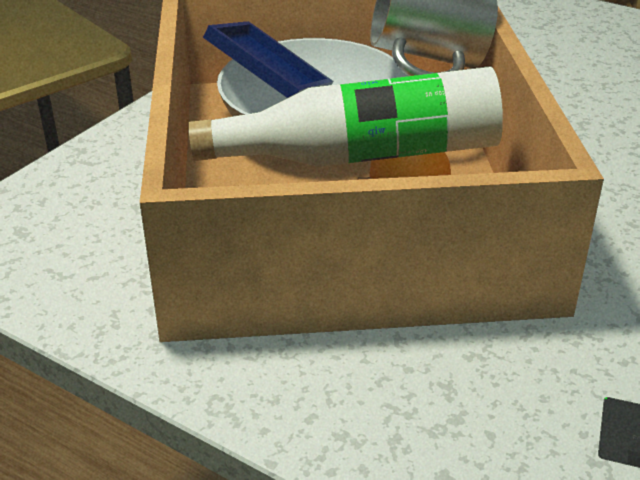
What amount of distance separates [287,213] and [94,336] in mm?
175

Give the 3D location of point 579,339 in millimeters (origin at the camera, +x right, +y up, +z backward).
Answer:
(184, -71, -655)

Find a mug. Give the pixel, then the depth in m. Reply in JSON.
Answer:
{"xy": [435, 31], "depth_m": 0.780}

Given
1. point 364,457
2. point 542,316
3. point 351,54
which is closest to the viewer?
point 364,457

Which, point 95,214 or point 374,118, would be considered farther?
point 95,214

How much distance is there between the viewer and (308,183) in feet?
1.961

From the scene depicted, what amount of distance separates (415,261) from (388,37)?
24.2cm

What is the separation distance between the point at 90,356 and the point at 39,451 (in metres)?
0.932

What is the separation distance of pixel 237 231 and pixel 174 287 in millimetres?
63

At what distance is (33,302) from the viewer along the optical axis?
68.7cm

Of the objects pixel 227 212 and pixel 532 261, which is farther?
pixel 532 261

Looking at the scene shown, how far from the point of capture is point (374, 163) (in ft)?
2.428

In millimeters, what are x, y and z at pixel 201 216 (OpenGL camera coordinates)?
(-76, 15, -591)

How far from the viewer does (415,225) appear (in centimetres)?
61.1

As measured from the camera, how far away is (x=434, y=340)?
0.654 m

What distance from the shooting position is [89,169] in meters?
0.834

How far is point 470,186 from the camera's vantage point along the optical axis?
596 millimetres

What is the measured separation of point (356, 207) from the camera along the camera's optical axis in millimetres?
598
